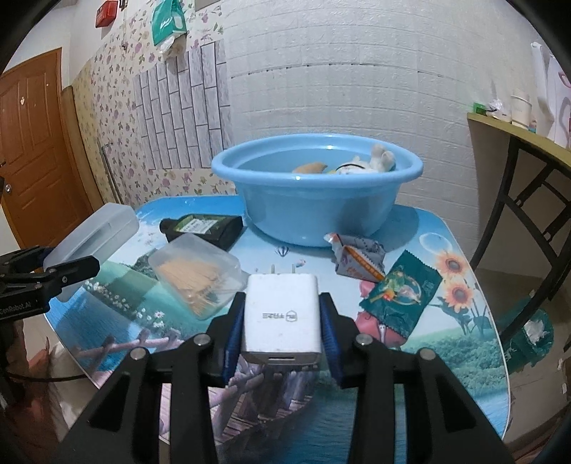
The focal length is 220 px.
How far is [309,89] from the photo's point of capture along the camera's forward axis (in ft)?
2.026

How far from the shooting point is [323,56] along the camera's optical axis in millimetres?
527

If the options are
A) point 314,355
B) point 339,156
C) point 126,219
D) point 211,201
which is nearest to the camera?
point 314,355

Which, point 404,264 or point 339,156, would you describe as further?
point 339,156

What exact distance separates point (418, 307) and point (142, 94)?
1.360 meters

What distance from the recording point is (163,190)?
1.146 meters

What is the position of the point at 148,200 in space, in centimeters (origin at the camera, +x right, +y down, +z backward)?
(-90.7, -27.1, -125.7)

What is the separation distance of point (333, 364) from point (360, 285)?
125 mm

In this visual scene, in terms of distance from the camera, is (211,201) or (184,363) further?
(211,201)

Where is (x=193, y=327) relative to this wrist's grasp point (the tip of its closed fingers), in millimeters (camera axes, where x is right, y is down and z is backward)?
(-76, 36, -33)

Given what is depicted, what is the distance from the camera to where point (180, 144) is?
0.920 metres

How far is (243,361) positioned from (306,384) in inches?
1.87

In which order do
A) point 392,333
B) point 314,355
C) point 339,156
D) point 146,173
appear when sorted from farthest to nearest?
point 146,173 > point 339,156 > point 392,333 > point 314,355

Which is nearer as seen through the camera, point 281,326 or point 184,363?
point 184,363

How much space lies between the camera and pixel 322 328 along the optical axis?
9.7 cm

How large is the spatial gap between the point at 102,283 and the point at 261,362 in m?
0.250

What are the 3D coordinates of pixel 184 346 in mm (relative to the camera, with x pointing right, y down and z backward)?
(-37, 40, -70)

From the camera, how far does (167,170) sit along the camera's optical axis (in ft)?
3.440

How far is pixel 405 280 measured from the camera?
0.568 ft

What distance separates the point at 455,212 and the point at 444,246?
66.3cm

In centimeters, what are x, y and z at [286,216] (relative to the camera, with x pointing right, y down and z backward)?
(0.3, -2.3, -20.6)

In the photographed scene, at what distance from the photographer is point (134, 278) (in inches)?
8.49

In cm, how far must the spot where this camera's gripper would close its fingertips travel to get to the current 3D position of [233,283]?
7.4

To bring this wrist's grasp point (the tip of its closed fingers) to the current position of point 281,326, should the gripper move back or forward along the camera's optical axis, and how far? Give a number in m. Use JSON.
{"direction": "back", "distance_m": 0.035}

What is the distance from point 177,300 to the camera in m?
0.179

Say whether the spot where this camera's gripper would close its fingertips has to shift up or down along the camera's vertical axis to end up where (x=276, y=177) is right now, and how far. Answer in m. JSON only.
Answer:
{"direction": "up", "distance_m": 0.084}

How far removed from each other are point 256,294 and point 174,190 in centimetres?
121.8
